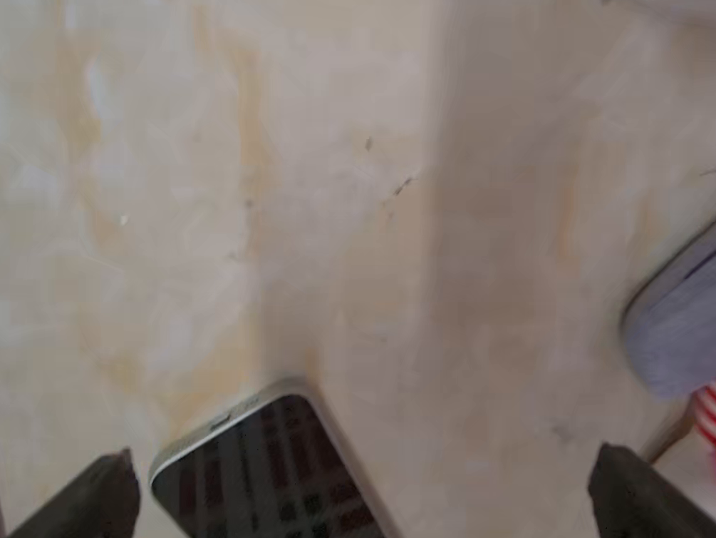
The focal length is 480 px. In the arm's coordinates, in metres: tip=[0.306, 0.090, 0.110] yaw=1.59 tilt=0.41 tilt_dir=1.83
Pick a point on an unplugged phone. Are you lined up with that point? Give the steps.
Unplugged phone: pixel (276, 515)
Going straight down, the gripper lands at: (256, 268)
Gap right in the picture ≈ 0.001 m
Gap up in the picture ≈ -0.116 m
Picture right, in the arm's axes = (cos(yaw), sin(yaw)) = (cos(1.59), sin(1.59)) = (-0.019, 1.000)
Picture up, in the arm's axes = (-sin(yaw), cos(yaw)) = (-1.000, -0.019)
Move = gap right × picture right + gap up × picture up = 0.001 × (-0.019, 1.000) + (-0.116) × (-1.000, -0.019) = (0.116, 0.003) m
Target = tip + move = (0.306, 0.090) + (0.116, 0.003) = (0.422, 0.093) m
Length of the move = √(0.116² + 0.003²) = 0.116 m
Lined up (within 0.02 m)? 0.116 ≥ 0.02, so no
